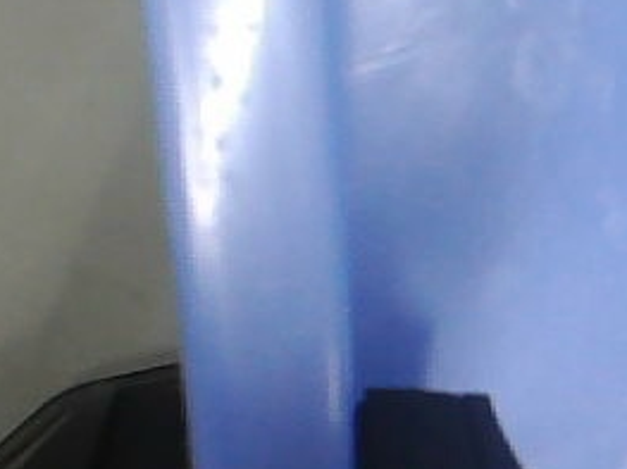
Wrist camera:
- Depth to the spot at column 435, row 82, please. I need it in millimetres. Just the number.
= 129
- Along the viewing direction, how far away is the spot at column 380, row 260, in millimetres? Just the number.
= 143
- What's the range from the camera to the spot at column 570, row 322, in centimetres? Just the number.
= 14.2
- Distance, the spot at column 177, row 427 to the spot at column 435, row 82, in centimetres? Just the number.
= 5.1
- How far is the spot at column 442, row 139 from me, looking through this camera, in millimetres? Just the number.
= 133
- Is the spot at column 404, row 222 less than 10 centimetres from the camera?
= No.
